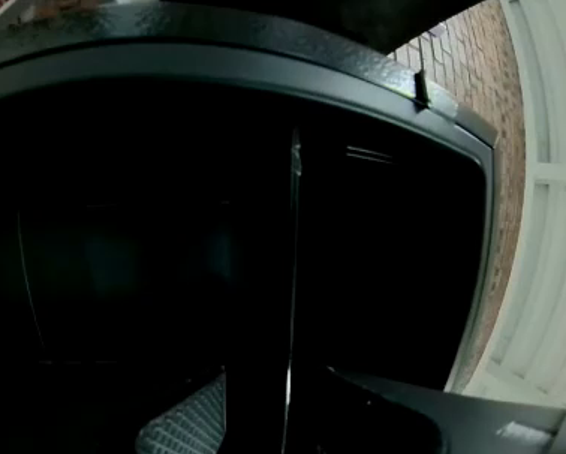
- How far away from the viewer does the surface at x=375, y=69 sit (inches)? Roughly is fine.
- 4 in
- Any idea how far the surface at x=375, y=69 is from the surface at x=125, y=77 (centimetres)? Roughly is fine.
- 12 cm
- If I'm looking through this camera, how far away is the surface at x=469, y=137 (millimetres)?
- 127 mm
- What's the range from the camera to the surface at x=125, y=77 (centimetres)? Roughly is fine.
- 8 cm
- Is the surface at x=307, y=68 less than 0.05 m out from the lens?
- no
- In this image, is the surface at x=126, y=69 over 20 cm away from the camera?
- no
